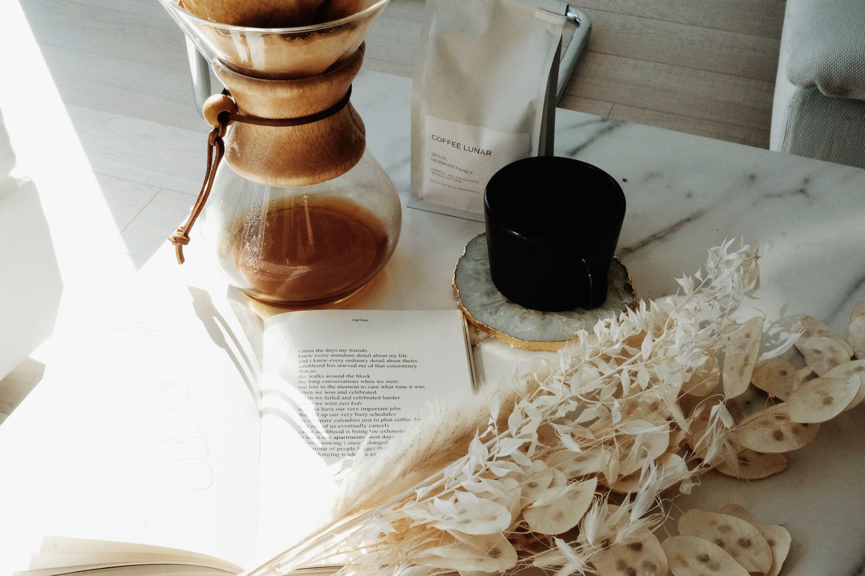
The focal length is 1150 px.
Query: will need to grip the black ceramic mug located at (553, 231), how wide is it
Result: Approx. 0.078 m.
Query: Give me the longest visible dimension of the gold-rimmed coaster located at (528, 319).
Result: Approx. 0.107 m.
Query: Could you estimate how far the book page with poem located at (343, 400) is from the camera?
Result: Approx. 0.642 m.
Query: Report the depth value at the gold-rimmed coaster located at (528, 319).
Result: Approx. 0.683 m.
